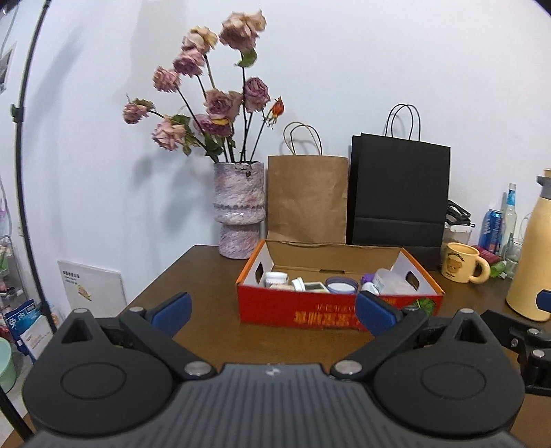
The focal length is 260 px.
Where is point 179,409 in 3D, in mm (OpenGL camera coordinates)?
(-20, -38, -42)

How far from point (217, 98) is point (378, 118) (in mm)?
434

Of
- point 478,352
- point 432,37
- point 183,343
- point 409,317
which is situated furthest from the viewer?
point 432,37

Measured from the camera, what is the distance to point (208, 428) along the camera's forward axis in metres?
0.038

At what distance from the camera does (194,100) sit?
0.653 m

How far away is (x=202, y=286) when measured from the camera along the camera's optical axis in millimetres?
502

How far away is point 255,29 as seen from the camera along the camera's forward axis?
0.332m

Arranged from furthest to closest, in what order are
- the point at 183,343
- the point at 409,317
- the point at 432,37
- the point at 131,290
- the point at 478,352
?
the point at 131,290 > the point at 432,37 > the point at 183,343 > the point at 409,317 > the point at 478,352

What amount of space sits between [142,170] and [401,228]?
2.533 ft

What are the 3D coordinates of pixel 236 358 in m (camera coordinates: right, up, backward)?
(-0.050, -0.172, -0.311)

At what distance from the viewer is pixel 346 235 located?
64.4 centimetres

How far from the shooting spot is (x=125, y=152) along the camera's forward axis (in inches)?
28.23

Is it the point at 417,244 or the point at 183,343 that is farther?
the point at 417,244

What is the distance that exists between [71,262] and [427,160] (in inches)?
52.84

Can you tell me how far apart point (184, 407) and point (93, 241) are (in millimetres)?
1039

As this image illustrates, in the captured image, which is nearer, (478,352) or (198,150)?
(478,352)

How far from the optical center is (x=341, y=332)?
0.367 metres

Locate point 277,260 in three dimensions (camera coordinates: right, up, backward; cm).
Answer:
(0.8, -6.9, -59.1)

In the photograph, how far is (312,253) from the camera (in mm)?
578

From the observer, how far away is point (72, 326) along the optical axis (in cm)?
6.8

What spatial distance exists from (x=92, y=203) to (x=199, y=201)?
45.8cm

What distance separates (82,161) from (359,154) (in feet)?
3.067
